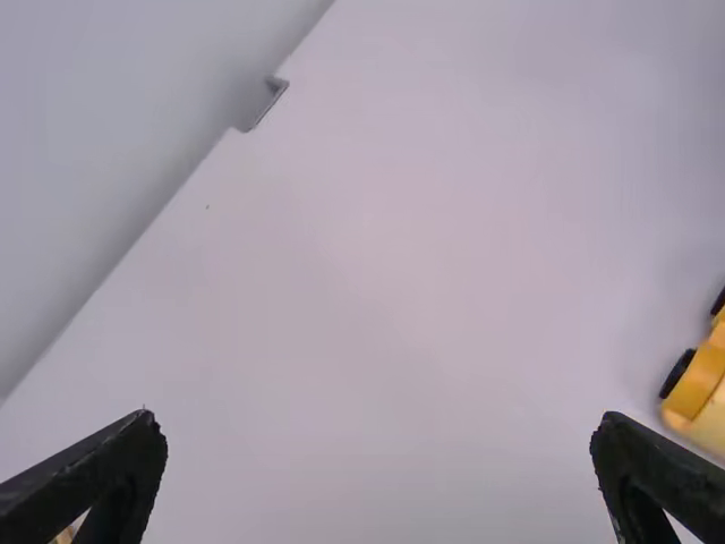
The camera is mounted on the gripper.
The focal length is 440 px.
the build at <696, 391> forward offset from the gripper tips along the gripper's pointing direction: 7.4 cm
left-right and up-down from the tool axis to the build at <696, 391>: Right: 13.6 cm, then down: 5.2 cm
